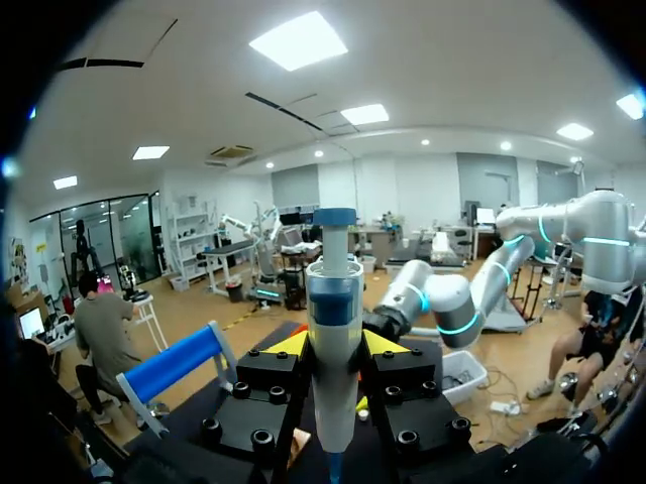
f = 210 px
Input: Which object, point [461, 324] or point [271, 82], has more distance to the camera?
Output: point [271, 82]
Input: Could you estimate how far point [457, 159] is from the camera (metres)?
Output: approx. 4.20 m
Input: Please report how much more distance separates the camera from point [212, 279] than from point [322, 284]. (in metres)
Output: approx. 3.17 m
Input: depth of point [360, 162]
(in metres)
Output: approx. 5.21 m
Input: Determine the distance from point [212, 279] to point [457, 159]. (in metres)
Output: approx. 5.83 m
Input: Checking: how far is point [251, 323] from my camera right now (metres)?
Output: approx. 2.36 m
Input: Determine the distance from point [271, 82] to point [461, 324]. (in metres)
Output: approx. 2.40 m
